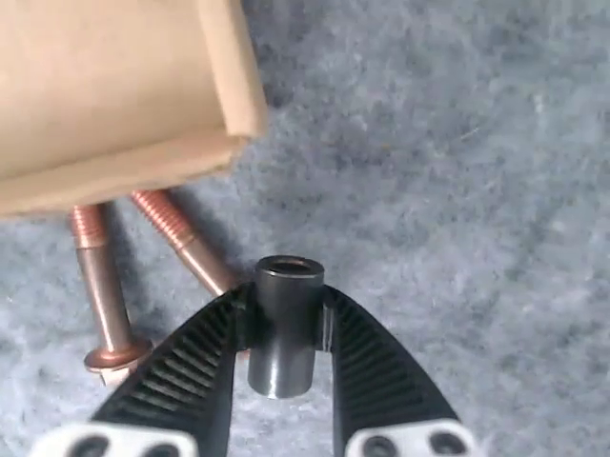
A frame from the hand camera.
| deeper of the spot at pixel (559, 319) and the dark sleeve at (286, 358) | the spot at pixel (559, 319) |
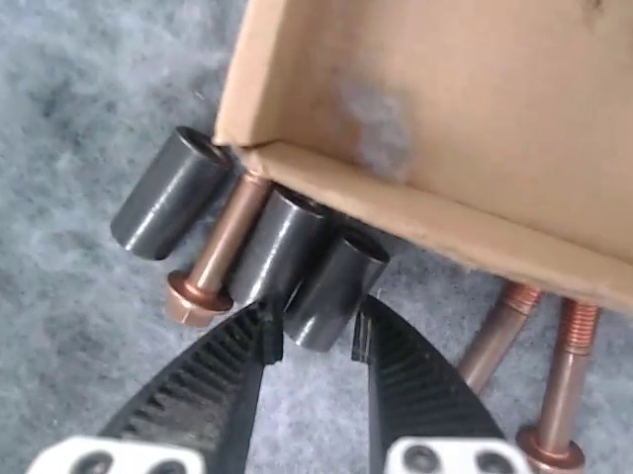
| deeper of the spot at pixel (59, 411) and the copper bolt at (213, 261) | the spot at pixel (59, 411) |
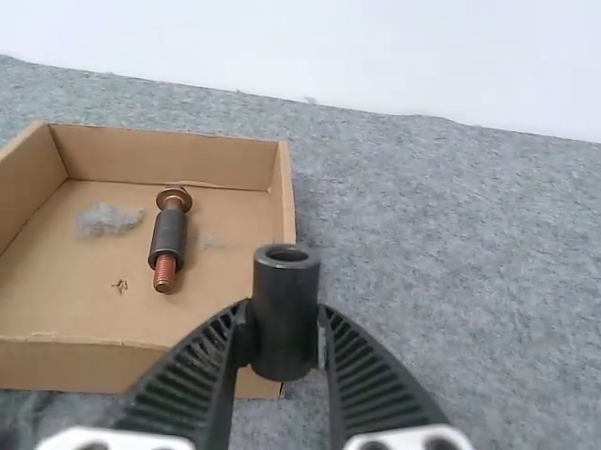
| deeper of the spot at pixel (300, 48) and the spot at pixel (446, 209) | the spot at pixel (300, 48) |
